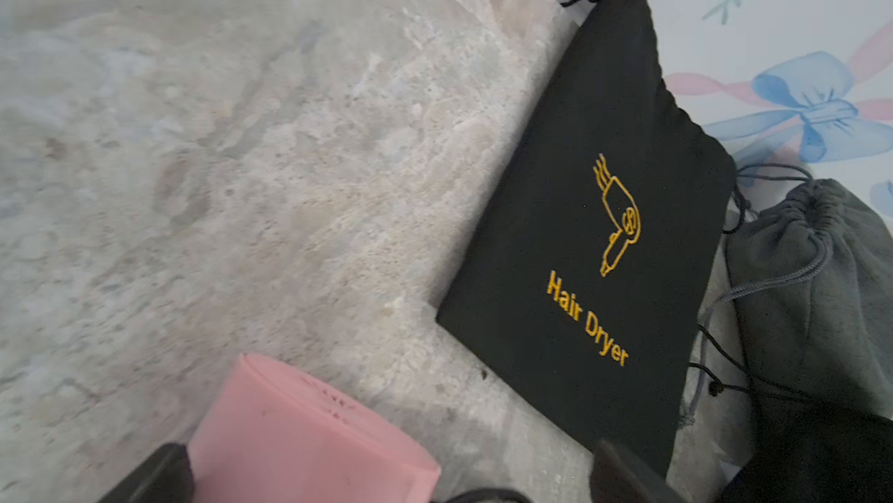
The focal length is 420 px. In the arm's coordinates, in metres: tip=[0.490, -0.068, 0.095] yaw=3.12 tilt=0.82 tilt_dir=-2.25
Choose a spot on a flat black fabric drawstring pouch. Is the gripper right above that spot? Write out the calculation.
Flat black fabric drawstring pouch: pixel (536, 254)
Going straight down, the gripper lands at: (282, 390)
Error right in the picture ≈ 0.136 m
Error up in the picture ≈ 0.052 m
Picture right, in the arm's axes = (cos(yaw), sin(yaw)) = (cos(3.12), sin(3.12)) = (-1.000, 0.022)
Picture up, in the arm's axes = (-sin(yaw), cos(yaw)) = (-0.022, -1.000)
Move = error right × picture right + error up × picture up = 0.136 × (-1.000, 0.022) + 0.052 × (-0.022, -1.000) = (-0.137, -0.049) m
New position = tip + move = (0.490, -0.068) + (-0.137, -0.049) = (0.353, -0.117) m
Length of the move = √((-0.137)² + (-0.049)²) = 0.145 m
Lined up (within 0.02 m)? 0.145 ≥ 0.02, so no
